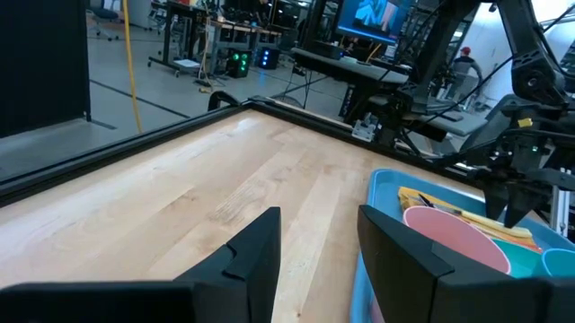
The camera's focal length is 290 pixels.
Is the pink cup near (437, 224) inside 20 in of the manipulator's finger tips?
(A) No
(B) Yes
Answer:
B
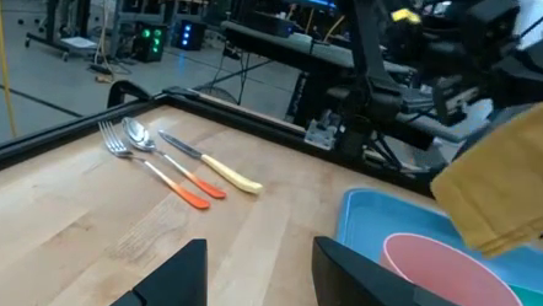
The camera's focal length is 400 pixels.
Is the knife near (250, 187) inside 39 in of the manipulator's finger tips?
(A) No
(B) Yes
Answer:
B
